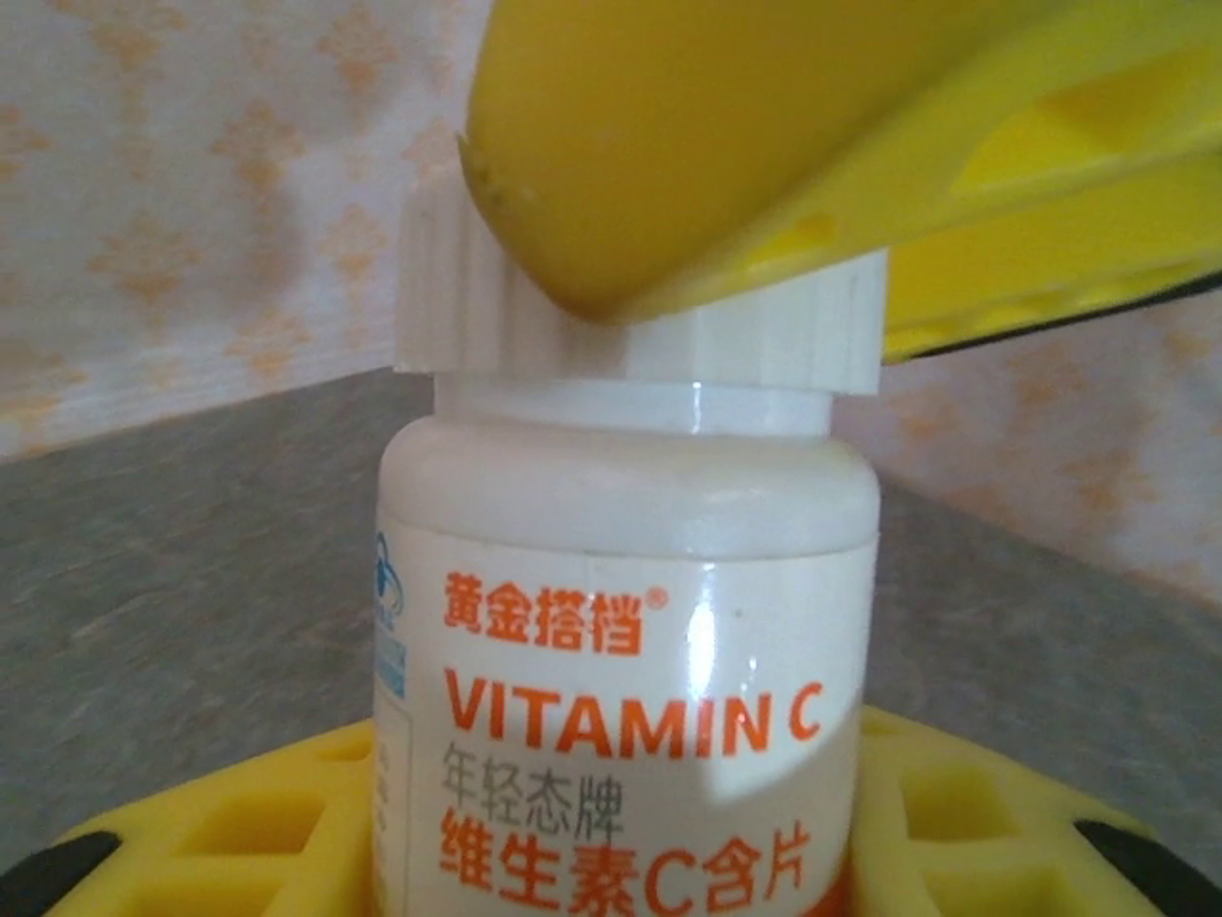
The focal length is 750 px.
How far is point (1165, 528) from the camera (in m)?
0.548
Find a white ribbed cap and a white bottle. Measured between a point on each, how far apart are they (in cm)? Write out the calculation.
White ribbed cap: pixel (472, 314), depth ≈ 5.6 cm
White bottle: pixel (631, 526), depth ≈ 5.0 cm
Offset in the image plane ≈ 1.9 cm
Depth offset = 5.6 - 5.0 = 0.6 cm
Total distance = √(offset in the image plane² + depth offset²) = √(1.9² + 0.6²) = 2.0 cm
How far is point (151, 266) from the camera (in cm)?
42.8
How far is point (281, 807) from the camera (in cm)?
6.8
